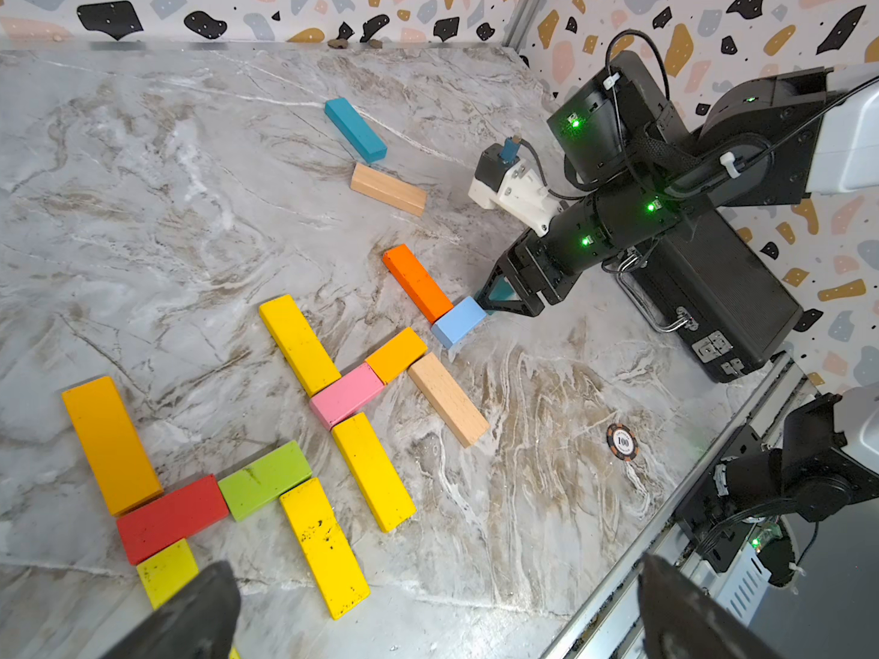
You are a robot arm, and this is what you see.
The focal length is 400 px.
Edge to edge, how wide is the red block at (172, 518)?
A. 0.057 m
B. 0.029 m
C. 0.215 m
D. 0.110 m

B

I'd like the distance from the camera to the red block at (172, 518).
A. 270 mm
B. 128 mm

A

